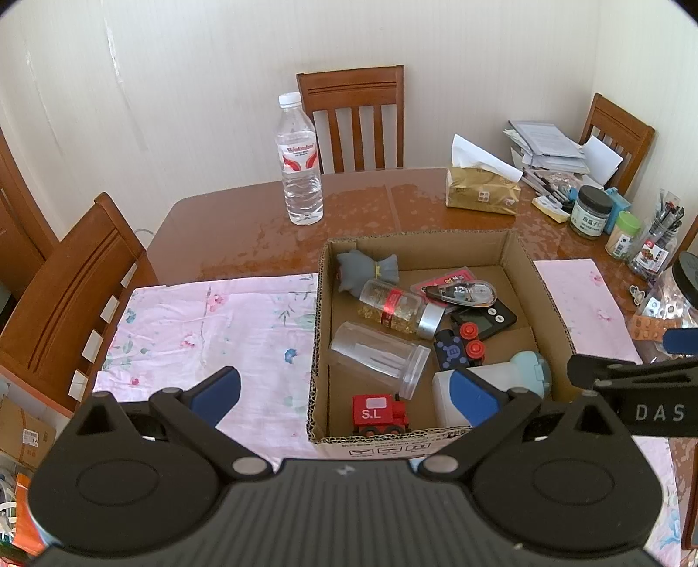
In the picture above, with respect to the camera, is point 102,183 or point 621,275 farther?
point 102,183

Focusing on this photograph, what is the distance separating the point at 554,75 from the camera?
93.4 centimetres

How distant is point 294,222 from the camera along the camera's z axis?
1.778ft

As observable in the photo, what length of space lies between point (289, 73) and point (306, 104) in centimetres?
15.3

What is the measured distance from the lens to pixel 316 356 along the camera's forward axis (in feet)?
0.944

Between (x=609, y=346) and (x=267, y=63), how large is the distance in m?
1.285

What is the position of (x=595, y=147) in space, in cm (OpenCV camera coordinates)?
(103.9, -60.1, 94.4)

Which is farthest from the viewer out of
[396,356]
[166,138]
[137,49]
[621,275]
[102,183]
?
[102,183]

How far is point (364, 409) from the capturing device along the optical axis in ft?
0.914

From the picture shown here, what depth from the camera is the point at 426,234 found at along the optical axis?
390 millimetres

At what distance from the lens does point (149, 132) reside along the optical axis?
1.088 metres

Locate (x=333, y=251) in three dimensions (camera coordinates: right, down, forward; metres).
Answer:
(-0.014, -0.051, 0.398)

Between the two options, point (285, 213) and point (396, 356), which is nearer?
point (396, 356)

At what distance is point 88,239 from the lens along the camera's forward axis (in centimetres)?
45.0

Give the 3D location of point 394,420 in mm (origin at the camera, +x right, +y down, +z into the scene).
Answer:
(44, 115, 275)

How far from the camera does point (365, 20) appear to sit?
85.0 cm

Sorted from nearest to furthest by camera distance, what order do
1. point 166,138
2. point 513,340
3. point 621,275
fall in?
point 513,340
point 621,275
point 166,138

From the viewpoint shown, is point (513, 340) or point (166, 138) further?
point (166, 138)

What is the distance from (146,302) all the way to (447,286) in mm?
443

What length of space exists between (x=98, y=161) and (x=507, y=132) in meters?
1.824

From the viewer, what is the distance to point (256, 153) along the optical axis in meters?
1.229

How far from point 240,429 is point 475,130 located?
1.372 metres

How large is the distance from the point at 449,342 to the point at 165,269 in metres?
0.468
